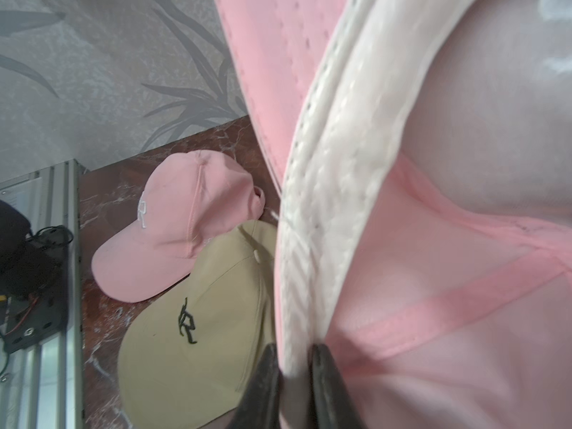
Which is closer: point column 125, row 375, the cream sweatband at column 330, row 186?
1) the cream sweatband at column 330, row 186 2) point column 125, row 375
1
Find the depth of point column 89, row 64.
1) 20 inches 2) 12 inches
1
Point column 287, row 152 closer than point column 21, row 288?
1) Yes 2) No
1
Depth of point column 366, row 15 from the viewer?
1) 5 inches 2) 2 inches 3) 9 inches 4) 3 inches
2
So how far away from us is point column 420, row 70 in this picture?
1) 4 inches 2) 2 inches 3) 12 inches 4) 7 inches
2
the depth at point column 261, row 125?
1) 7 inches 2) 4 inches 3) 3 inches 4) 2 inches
3
